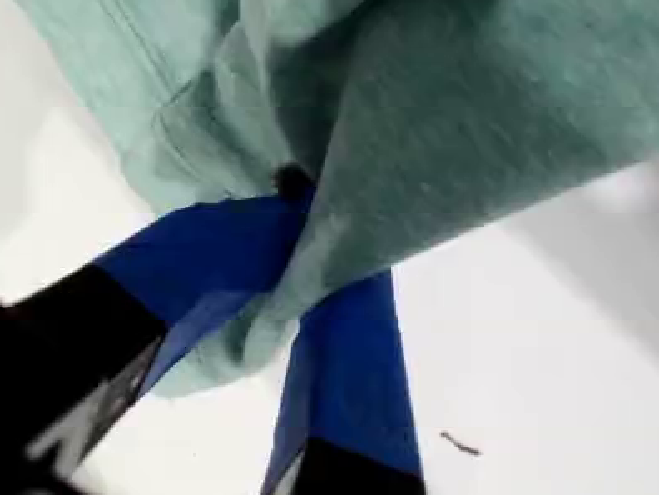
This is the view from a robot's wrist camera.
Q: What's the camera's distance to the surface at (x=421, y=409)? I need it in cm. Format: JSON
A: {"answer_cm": 23.7}
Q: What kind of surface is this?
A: A plain white surface
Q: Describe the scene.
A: Two blue gripper fingers with black bases reach in from the lower left and bottom, gripping a piece of greenish fabric. The fabric is bunched and folded across the top of the view, over a white surface. A small dark scrap or mark is visible at the lower right.
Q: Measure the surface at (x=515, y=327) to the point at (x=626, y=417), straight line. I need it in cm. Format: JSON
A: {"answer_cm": 3.4}
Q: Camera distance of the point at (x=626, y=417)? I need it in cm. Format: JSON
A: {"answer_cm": 20.0}
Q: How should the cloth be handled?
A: Pinch it firmly but gently, without yanking
